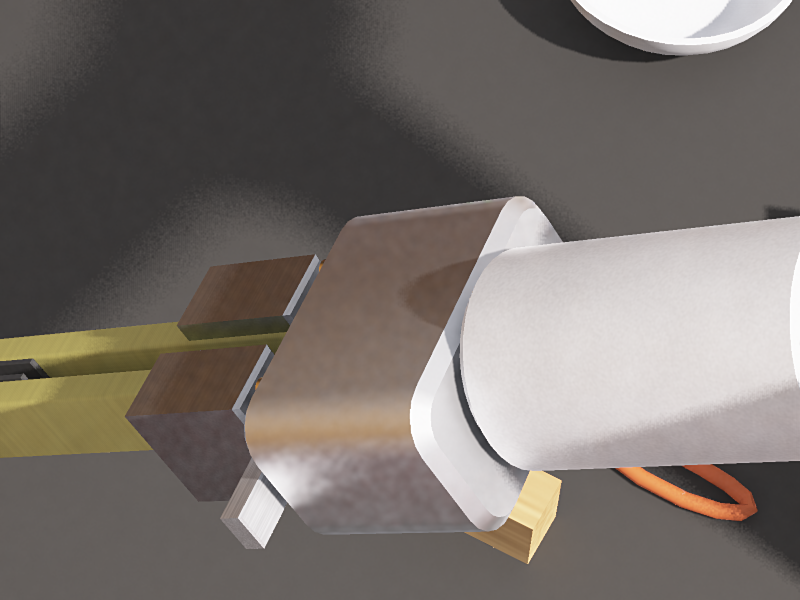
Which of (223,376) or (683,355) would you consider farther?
(223,376)

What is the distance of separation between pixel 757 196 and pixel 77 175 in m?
0.251

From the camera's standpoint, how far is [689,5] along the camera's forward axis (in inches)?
35.12

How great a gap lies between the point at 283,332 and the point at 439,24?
0.405m

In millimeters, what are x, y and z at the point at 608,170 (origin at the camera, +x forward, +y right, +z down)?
(856, 77, -48)

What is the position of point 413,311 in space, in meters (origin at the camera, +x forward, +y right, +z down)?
(0.466, 0.003, 0.002)

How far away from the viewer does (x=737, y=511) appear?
77.7 centimetres

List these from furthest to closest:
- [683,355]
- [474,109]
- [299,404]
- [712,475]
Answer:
[474,109] → [712,475] → [299,404] → [683,355]

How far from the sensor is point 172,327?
529 mm

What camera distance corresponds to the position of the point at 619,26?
2.793 ft

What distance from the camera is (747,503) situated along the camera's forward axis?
2.554 ft

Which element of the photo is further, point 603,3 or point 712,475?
point 603,3

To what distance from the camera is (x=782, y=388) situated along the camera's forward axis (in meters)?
0.410

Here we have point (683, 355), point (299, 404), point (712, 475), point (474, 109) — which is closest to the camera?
point (683, 355)

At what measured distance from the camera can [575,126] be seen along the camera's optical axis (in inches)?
34.09

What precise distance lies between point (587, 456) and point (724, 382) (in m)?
0.041

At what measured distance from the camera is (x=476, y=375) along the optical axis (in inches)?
17.69

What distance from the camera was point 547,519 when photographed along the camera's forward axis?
76.7 centimetres

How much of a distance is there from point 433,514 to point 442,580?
12.19 inches

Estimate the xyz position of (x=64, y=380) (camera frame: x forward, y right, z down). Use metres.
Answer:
(0.537, -0.078, 0.019)

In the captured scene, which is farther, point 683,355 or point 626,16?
point 626,16

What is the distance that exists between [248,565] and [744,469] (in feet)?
0.567

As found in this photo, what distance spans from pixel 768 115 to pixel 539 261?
438mm
